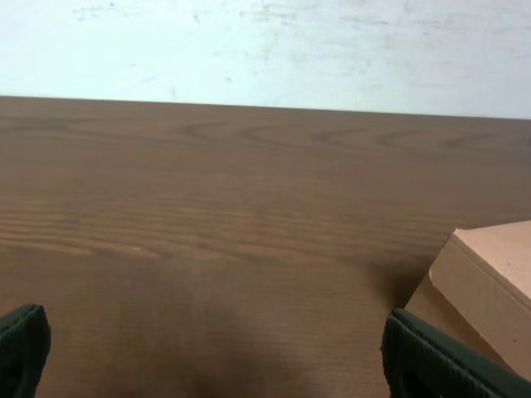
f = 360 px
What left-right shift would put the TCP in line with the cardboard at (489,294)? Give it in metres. 0.153 meters right
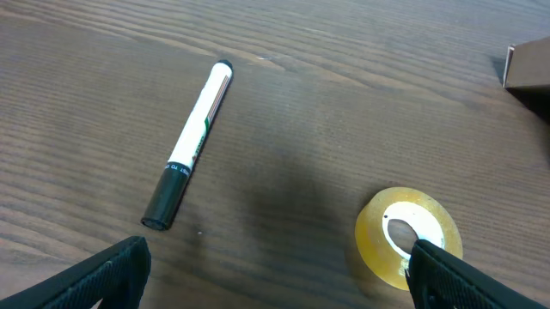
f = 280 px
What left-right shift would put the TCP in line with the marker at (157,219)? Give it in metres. 0.065 meters left
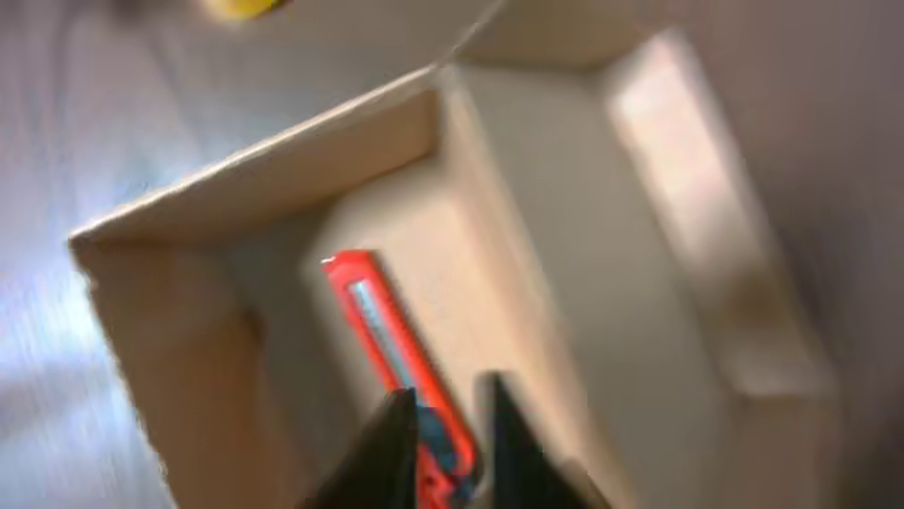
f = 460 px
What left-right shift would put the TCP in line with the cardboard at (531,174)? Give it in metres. 0.031 meters right
